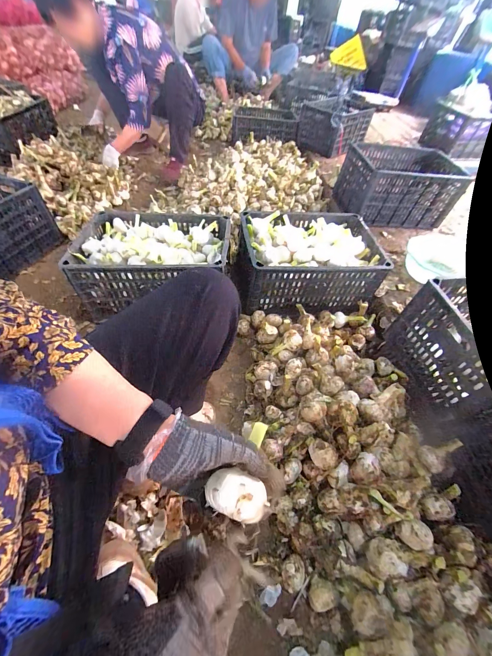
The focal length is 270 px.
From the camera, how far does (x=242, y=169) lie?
1.378 meters

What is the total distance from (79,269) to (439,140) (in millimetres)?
2096

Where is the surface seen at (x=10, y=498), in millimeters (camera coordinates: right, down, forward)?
(-156, 114, 178)

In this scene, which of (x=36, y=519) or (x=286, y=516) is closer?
(x=36, y=519)

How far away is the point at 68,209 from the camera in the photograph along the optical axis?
1149mm

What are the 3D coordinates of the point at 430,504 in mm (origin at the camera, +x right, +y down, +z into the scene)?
(369, 353, 537)

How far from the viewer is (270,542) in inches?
20.94

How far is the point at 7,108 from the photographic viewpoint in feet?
4.691

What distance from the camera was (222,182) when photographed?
124.3cm

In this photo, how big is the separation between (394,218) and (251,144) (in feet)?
3.381

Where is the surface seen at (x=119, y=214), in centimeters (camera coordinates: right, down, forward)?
(-41.6, -37.3, 88.0)

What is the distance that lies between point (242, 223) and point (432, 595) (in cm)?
96.5

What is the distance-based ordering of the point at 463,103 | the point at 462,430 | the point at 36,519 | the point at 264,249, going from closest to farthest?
1. the point at 36,519
2. the point at 462,430
3. the point at 264,249
4. the point at 463,103

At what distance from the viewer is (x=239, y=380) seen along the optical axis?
74.4 cm

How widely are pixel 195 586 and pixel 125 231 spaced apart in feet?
2.957

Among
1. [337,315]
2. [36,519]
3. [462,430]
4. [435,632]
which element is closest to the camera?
[36,519]

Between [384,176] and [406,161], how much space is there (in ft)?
0.940

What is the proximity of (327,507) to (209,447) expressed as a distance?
0.428 metres

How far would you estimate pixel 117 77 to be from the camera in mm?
1332

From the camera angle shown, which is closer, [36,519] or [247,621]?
[36,519]

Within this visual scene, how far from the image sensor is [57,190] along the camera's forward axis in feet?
4.062

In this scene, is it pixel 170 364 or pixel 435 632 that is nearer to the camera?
pixel 170 364

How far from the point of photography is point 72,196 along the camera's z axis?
1231 mm
